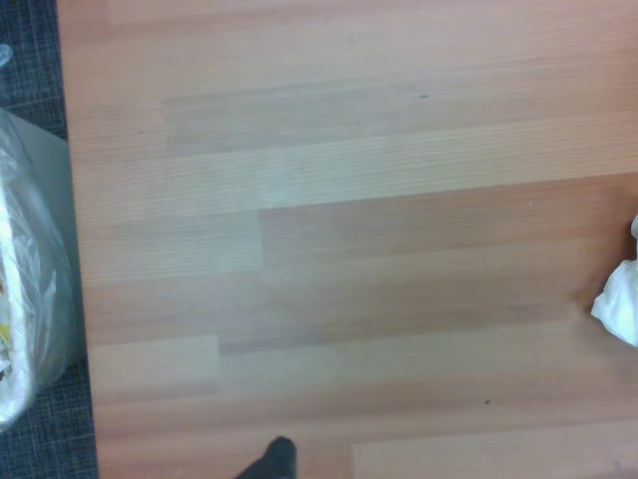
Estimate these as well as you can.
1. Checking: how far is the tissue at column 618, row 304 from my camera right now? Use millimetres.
Approx. 408 millimetres.
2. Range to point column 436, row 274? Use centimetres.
Approx. 44 centimetres.
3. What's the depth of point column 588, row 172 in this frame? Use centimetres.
Approx. 43 centimetres.
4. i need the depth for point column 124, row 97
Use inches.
Approx. 17 inches.
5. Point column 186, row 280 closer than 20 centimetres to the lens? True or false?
False.
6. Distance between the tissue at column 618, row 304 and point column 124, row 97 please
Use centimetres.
Approx. 38 centimetres.
